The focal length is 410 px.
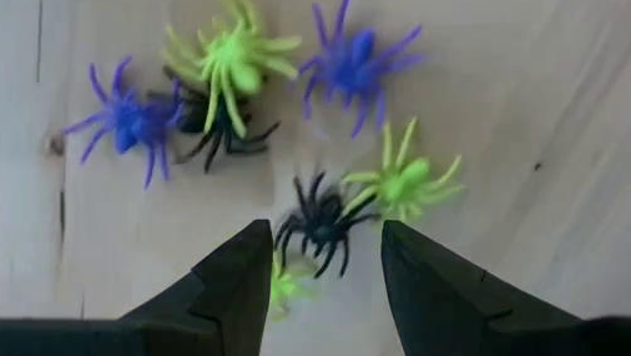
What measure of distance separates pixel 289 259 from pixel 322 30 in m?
0.068

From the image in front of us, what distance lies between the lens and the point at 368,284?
0.431ft

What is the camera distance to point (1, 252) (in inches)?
4.84

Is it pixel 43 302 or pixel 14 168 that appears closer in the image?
pixel 14 168

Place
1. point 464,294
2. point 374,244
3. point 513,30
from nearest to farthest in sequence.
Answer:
1. point 464,294
2. point 513,30
3. point 374,244

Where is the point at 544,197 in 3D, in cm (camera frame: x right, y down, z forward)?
(6.6, 0.6, 12.0)

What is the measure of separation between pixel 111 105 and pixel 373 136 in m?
0.071

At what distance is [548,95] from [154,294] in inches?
5.15

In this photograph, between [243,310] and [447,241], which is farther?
[447,241]

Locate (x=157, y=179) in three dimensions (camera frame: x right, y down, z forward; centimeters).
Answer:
(-4.5, 0.0, 11.4)

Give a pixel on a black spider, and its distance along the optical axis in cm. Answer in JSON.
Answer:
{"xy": [317, 219], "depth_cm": 12.0}

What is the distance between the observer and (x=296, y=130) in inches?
4.29

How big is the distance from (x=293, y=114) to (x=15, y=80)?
0.242 feet

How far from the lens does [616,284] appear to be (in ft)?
0.439

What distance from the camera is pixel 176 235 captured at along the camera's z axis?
0.400 ft

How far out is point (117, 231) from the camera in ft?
0.396

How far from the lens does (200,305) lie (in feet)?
0.202

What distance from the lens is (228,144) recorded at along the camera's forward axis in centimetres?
10.8
